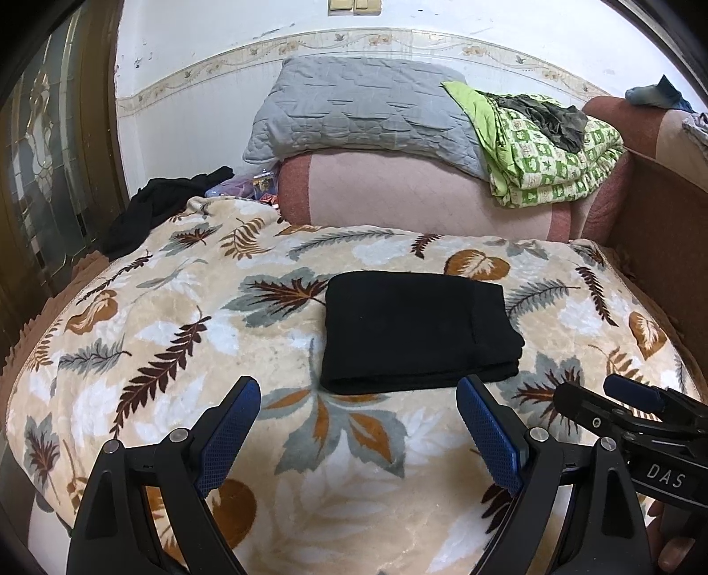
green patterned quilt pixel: (554, 150)
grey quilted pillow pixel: (354, 110)
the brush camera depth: not in frame
